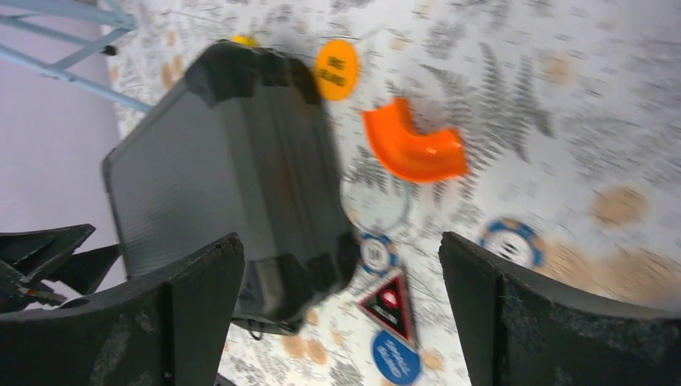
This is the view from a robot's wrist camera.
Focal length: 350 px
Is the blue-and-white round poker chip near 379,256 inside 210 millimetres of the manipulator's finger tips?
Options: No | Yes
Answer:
Yes
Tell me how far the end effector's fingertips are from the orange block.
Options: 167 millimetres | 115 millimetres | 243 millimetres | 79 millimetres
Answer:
115 millimetres
